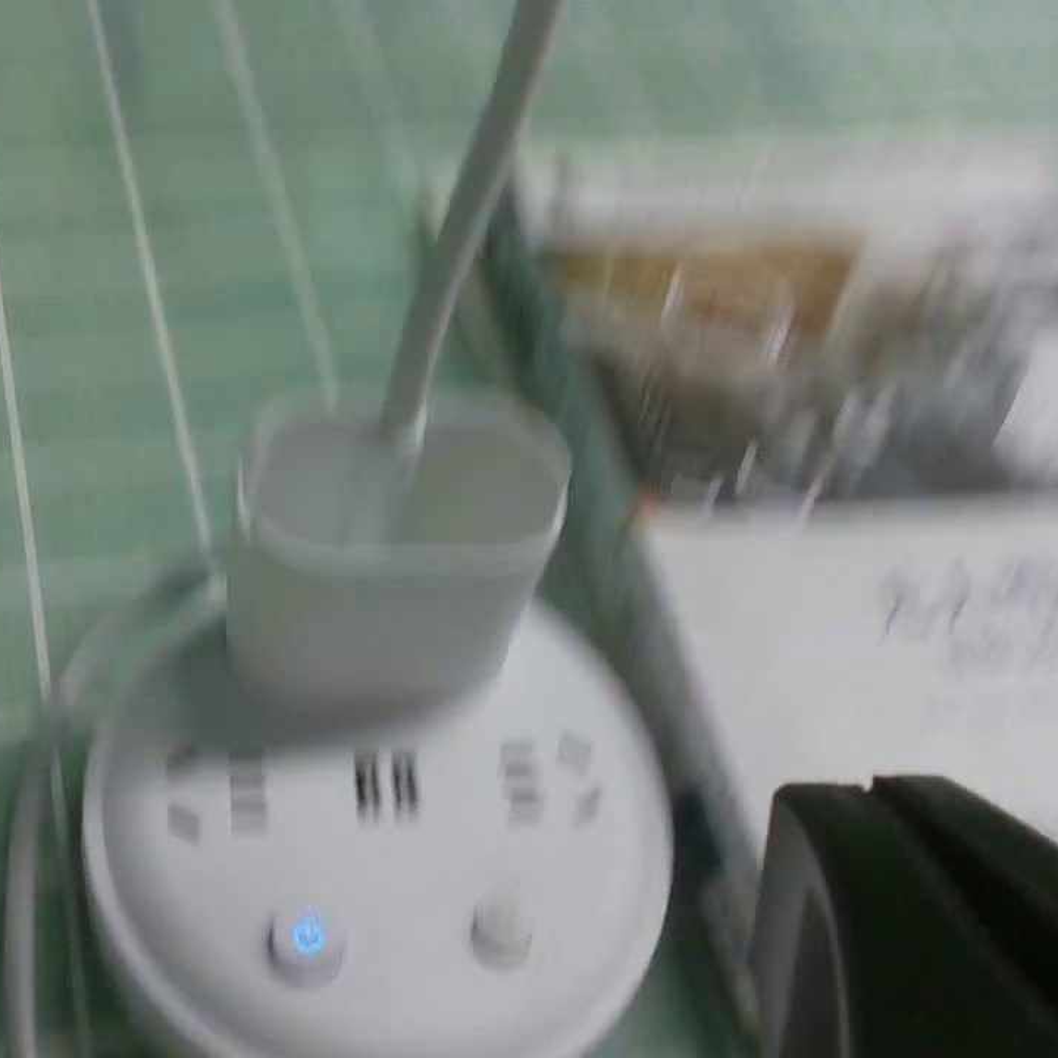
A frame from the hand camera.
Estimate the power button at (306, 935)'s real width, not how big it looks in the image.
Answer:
1.6 centimetres.
